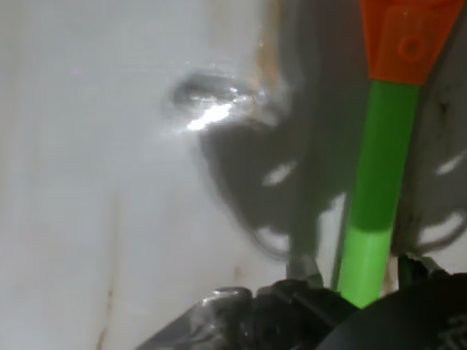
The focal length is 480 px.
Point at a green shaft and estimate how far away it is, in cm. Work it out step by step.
Position in the image: (393, 97)
Edges: (354, 190), (397, 198)
Apparent span = sqrt((397 - 354)^2 + (198 - 190)^2) = 44 px
True span ≈ 1.7 cm
Distance = focal length * true span / apparent span = 480 * 1.7 / 44 = 18.5 cm
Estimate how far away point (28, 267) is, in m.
0.219
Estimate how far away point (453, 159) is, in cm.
21.1
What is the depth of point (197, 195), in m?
0.211
